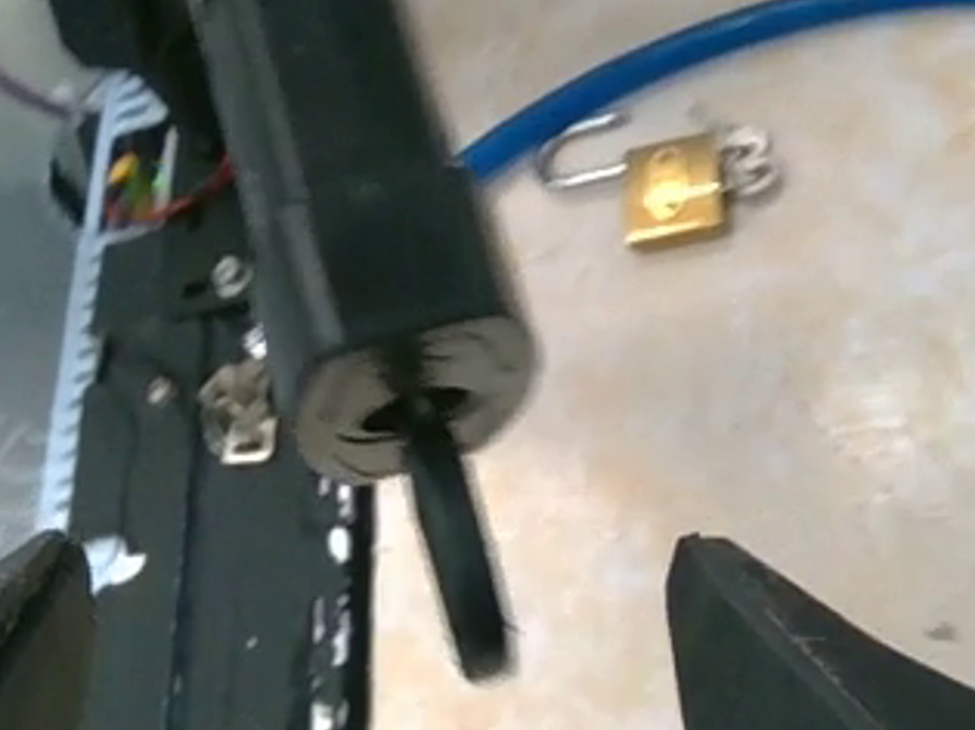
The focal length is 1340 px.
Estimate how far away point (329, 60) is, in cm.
14.0
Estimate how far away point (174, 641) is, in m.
0.440
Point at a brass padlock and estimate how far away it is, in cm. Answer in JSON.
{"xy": [694, 168], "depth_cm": 43.1}
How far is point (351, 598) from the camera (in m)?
0.426
